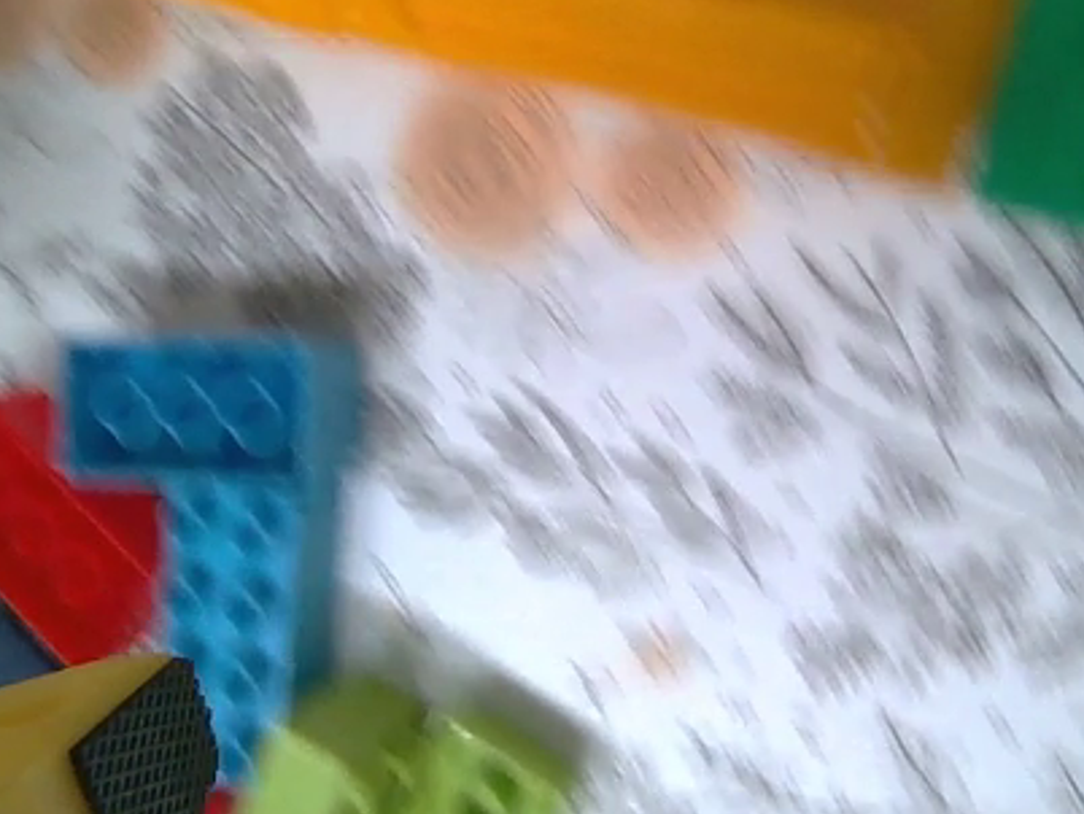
In the wrist camera image, does the red lego @ x=66, y=551 need to be moved right or left to be at the blue lego @ x=241, y=405? right
With the blue lego @ x=241, y=405 as the reference, is the red lego @ x=66, y=551 down or up on screen? down
Is the blue lego @ x=241, y=405 too wide to fit in a gripper that opens to 13 mm? yes
